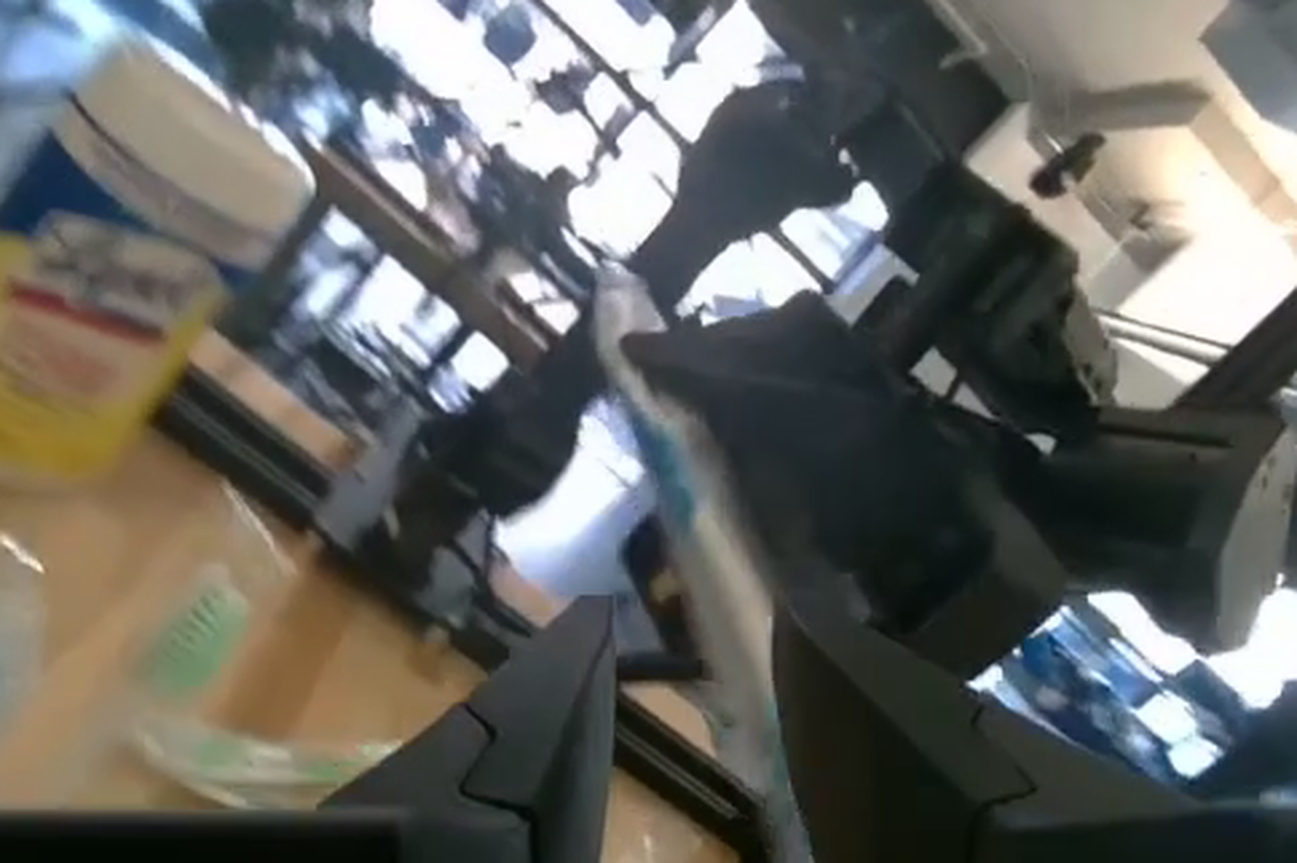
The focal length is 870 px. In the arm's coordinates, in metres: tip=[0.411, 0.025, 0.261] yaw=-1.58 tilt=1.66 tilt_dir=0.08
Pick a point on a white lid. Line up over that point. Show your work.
White lid: pixel (154, 103)
Where the gripper would land: below the picture
Gap right in the picture ~ -0.237 m
Gap up in the picture ~ 0.294 m
Picture right, in the arm's axes = (cos(yaw), sin(yaw)) = (cos(-1.58), sin(-1.58)) = (-0.009, -1.000)
Picture up, in the arm's axes = (-sin(yaw), cos(yaw)) = (1.000, -0.009)
Move = gap right * picture right + gap up * picture up = -0.237 * (-0.009, -1.000) + 0.294 * (1.000, -0.009) = (0.296, 0.234) m
Goal = tip + move = (0.411, 0.025) + (0.296, 0.234) = (0.707, 0.259) m
Distance to move = sqrt(0.296**2 + 0.234**2) = 0.377 m
Lined up already (within 0.02 m)? 0.377 >= 0.02, so no
